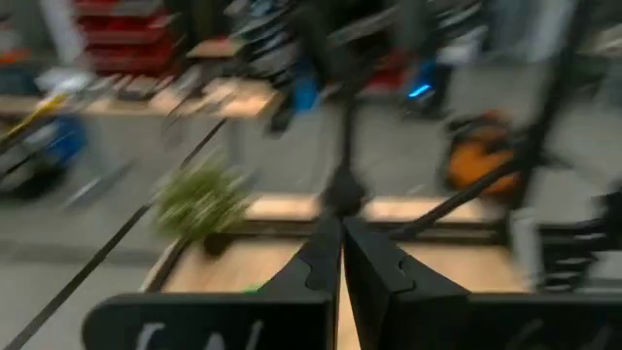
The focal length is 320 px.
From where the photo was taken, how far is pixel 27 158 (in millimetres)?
2356

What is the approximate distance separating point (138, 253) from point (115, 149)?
1756mm

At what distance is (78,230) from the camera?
2092 mm

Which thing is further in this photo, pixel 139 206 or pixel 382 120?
pixel 382 120

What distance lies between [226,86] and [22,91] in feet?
4.16

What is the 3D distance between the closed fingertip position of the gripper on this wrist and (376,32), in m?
0.18

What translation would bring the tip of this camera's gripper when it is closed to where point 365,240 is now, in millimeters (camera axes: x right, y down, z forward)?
(4, -2, -26)

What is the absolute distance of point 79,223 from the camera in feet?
7.11

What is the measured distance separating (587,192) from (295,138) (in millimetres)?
2579

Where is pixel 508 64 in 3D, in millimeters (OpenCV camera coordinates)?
(2923, -1695, 4670)

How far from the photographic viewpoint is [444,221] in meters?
0.78

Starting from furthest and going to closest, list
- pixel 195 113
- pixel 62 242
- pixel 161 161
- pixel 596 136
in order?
pixel 596 136
pixel 161 161
pixel 62 242
pixel 195 113

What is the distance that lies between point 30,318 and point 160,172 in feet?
4.92

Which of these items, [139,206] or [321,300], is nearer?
[321,300]

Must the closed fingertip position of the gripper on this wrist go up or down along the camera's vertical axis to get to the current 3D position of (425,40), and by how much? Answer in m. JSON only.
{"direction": "up", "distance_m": 0.118}

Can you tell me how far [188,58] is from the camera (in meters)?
3.90

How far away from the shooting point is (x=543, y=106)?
556 millimetres

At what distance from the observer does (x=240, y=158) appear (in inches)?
98.56

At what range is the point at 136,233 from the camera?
6.802 feet

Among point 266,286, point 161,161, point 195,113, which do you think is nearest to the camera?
point 266,286

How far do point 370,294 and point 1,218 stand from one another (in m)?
3.07

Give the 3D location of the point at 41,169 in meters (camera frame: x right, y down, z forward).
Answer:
(-2.159, -0.065, 2.469)

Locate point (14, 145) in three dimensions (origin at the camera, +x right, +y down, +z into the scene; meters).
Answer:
(-2.145, -0.233, 2.232)

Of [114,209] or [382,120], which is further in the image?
[382,120]

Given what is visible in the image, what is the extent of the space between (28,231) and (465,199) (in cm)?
264.9

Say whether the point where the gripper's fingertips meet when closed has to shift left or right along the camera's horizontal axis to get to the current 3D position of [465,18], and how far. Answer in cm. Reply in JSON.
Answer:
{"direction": "right", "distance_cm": 10.4}

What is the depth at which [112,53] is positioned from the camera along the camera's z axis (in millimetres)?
3831
